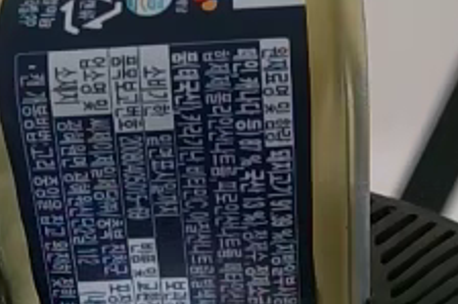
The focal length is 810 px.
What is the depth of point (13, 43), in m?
0.090
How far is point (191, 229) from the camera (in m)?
0.096
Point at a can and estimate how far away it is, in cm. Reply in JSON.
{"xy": [168, 107], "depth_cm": 9.1}
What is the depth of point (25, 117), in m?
0.092
